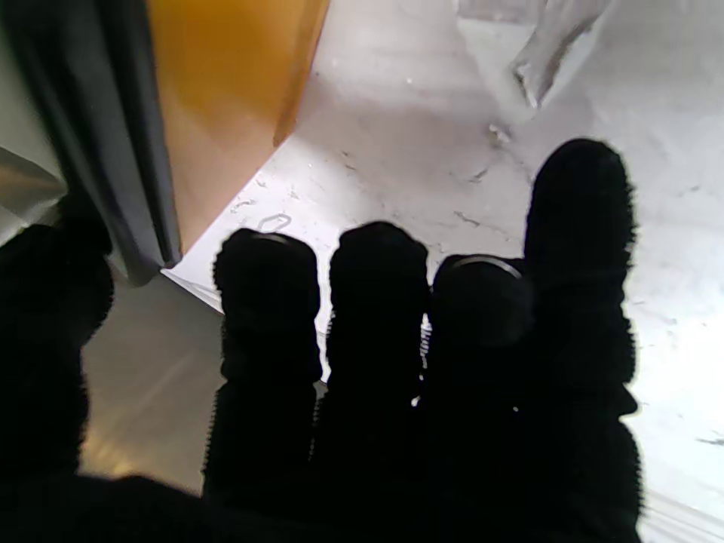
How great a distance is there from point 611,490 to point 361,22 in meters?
0.11

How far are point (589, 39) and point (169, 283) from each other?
41.7cm

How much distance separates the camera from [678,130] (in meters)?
0.09

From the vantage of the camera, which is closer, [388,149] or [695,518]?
[388,149]

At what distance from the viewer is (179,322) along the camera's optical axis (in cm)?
40.0

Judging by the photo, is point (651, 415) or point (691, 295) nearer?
point (691, 295)

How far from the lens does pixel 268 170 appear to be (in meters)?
0.17

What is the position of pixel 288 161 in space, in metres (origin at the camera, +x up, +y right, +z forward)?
(0.043, -0.029, 0.160)

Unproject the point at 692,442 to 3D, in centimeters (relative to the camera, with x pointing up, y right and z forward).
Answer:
(-6.7, 12.9, 16.1)

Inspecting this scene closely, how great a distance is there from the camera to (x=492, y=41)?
90 mm

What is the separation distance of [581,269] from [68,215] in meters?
0.10

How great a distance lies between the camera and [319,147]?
5.71 inches

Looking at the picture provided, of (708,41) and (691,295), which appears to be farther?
(691,295)

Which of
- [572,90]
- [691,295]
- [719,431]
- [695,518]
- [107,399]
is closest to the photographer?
[572,90]

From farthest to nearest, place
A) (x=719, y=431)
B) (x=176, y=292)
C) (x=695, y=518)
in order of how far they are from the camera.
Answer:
(x=176, y=292) → (x=695, y=518) → (x=719, y=431)

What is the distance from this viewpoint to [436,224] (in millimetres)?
144

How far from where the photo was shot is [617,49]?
3.14 inches

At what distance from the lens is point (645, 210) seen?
0.331 ft

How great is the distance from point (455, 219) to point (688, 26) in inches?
2.92

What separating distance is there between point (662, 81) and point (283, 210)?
5.73 inches

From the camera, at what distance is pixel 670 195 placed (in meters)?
0.10

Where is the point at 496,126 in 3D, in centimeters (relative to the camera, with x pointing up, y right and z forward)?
(3.6, 3.4, 10.5)

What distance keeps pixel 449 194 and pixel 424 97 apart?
0.03 meters
